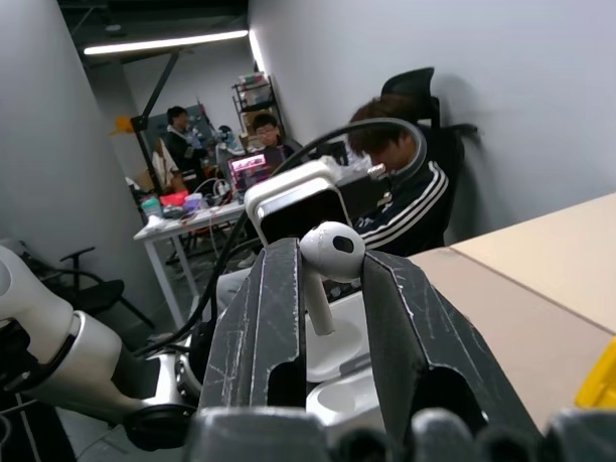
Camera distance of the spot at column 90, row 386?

28.9 cm or so.

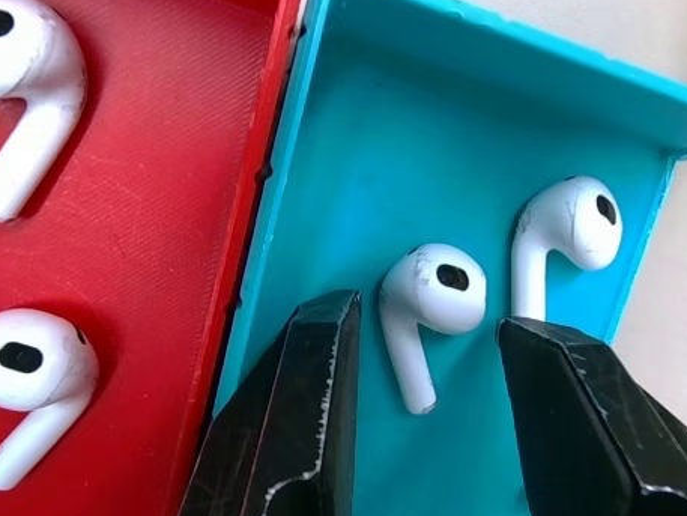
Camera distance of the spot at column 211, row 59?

9.3 cm or so.

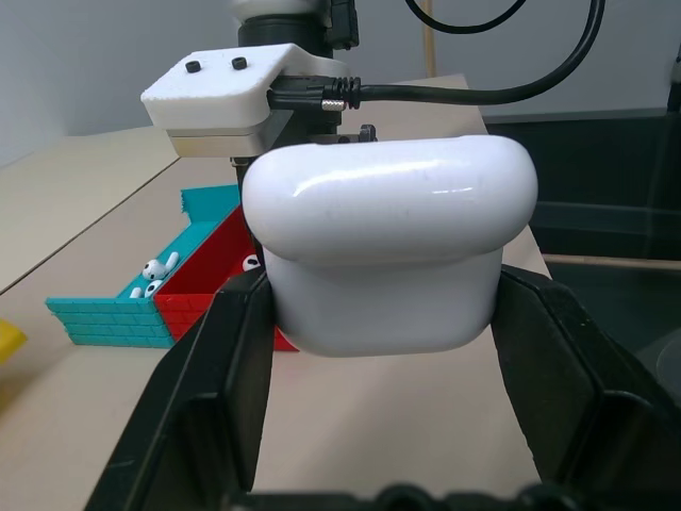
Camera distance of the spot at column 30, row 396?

20.9 cm or so.

